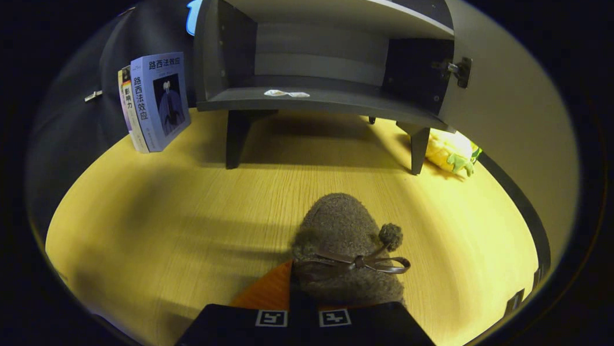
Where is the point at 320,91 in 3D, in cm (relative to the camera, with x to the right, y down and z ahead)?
(2.2, -14.5, 26.8)

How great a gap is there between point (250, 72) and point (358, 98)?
0.28 metres

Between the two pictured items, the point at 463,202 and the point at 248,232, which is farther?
the point at 463,202

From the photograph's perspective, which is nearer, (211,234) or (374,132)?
(211,234)

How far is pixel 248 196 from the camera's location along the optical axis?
243mm

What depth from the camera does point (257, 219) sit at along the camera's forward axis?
0.21 meters

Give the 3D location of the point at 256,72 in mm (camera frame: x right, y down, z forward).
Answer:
(-130, -301, 422)

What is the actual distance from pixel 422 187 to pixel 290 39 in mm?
481

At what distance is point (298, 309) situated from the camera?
68 millimetres

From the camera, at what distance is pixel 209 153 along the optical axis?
0.33 meters

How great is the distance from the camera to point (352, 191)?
0.26 metres

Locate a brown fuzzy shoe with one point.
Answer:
(344, 226)

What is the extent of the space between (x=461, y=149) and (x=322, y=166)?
0.948ft

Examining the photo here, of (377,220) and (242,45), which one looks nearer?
(377,220)

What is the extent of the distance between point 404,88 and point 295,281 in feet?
1.44

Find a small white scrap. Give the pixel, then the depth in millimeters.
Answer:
(272,93), 231 millimeters

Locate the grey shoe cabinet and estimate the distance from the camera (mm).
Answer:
[330,101], 213 mm

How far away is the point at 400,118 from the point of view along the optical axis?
0.731 feet

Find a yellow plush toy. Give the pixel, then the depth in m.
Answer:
(452, 152), 0.284 m

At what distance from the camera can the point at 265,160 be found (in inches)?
12.40

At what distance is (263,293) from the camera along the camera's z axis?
0.284ft
